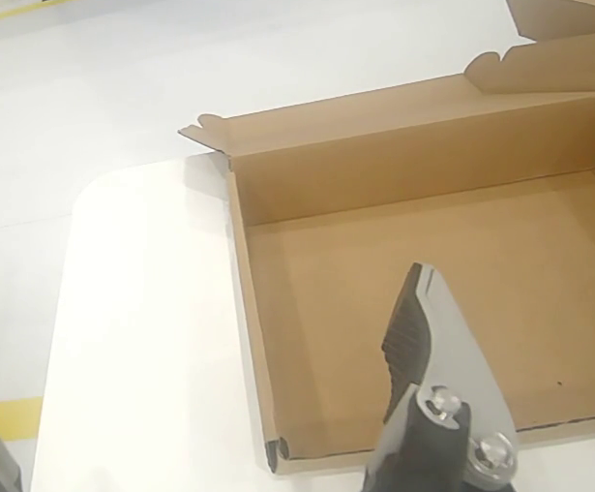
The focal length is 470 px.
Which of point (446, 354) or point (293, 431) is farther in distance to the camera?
point (293, 431)

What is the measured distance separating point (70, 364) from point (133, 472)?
0.102 metres

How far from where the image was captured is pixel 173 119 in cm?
176.2

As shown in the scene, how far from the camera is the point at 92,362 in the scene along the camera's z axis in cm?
33.9

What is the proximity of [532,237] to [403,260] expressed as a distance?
3.95 inches

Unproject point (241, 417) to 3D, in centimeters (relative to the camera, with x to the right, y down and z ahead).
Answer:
(-3.8, 11.9, 31.9)

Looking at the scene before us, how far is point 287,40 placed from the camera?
205.6cm

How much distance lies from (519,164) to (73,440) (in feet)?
1.378

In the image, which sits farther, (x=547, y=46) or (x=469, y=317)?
(x=547, y=46)

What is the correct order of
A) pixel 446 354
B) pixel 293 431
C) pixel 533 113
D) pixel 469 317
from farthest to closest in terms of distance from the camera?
1. pixel 533 113
2. pixel 469 317
3. pixel 293 431
4. pixel 446 354

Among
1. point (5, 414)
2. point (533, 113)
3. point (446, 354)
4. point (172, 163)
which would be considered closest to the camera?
point (446, 354)

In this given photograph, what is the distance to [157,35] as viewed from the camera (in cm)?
220.6

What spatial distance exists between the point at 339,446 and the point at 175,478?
0.108 meters

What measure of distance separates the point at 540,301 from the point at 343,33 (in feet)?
6.325

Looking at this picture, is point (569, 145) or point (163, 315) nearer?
point (163, 315)

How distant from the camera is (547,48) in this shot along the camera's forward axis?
428 millimetres

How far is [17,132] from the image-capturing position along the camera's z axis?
1792mm

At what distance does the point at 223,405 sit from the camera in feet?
1.063

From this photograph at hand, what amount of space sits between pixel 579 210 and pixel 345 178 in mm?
184

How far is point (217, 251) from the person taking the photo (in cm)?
41.2

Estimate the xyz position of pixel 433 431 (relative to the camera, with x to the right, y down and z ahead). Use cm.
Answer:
(2.3, 3.2, 8.5)

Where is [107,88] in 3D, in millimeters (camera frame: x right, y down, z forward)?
(-834, -710, 1946)

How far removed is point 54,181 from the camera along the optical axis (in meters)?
1.576
